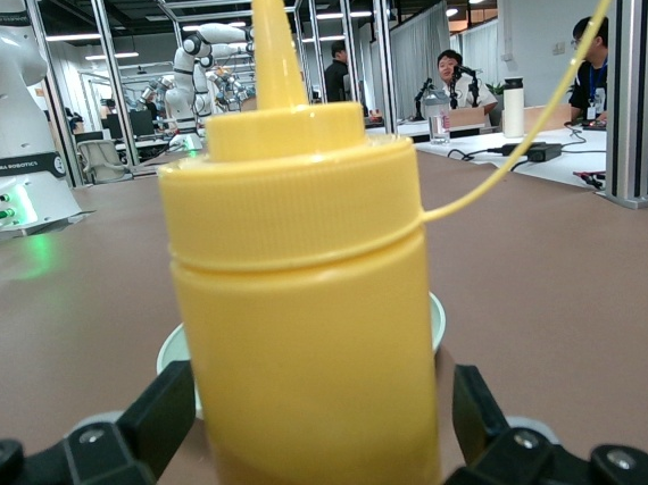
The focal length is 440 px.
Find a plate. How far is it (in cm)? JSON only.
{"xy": [174, 349], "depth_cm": 30.6}
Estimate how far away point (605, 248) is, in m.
0.462
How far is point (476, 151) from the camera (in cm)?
124.9
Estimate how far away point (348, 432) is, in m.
0.102
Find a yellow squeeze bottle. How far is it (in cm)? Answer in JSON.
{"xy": [300, 268], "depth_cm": 9.3}
